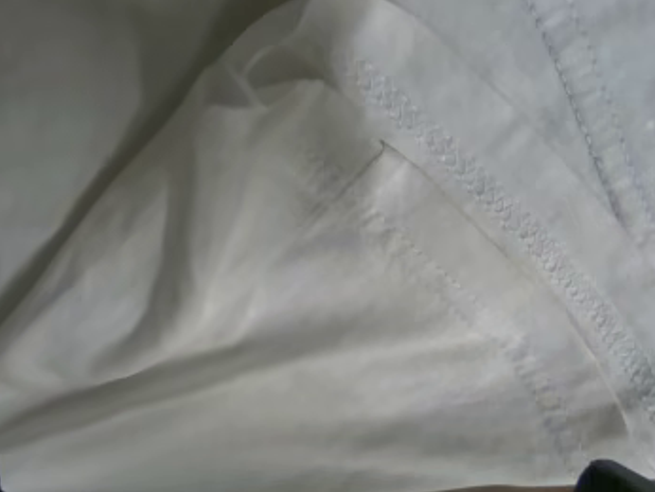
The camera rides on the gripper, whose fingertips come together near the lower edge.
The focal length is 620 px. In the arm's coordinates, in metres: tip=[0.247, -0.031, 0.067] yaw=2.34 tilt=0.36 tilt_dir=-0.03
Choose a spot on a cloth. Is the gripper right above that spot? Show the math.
Cloth: pixel (375, 296)
Where the gripper would land: (369, 214)
Gap right in the picture ≈ 0.005 m
Gap up in the picture ≈ -0.027 m
Picture right, in the arm's axes = (cos(yaw), sin(yaw)) = (cos(2.34), sin(2.34)) = (-0.696, 0.718)
Picture up, in the arm's axes = (-sin(yaw), cos(yaw)) = (-0.718, -0.696)
Move = gap right × picture right + gap up × picture up = 0.005 × (-0.696, 0.718) + (-0.027) × (-0.718, -0.696) = (0.016, 0.022) m
Target = tip + move = (0.247, -0.031) + (0.016, 0.022) = (0.263, -0.009) m
Length of the move = √(0.016² + 0.022²) = 0.027 m
Lined up (within 0.02 m)? 0.027 ≥ 0.02, so no
